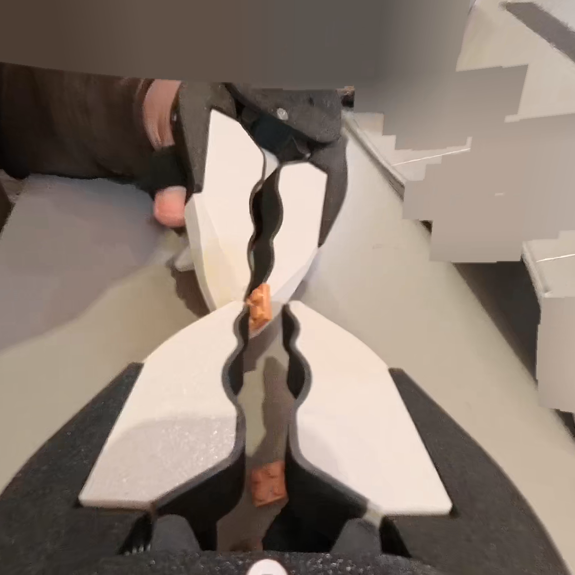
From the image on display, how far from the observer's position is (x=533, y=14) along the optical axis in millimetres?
555

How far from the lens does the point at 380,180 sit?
31.8cm

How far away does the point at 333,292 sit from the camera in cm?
23.9

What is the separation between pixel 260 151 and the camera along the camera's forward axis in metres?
0.172

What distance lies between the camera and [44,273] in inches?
9.54

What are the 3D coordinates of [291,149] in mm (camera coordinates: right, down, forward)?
(1, -66, 190)

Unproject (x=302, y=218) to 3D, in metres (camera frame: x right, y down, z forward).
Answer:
(0.006, -0.030, 0.176)

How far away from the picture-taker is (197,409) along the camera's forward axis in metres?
0.078

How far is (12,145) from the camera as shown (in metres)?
0.289

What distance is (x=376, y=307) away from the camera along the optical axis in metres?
0.233

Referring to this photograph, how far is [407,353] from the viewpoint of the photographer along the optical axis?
212 millimetres
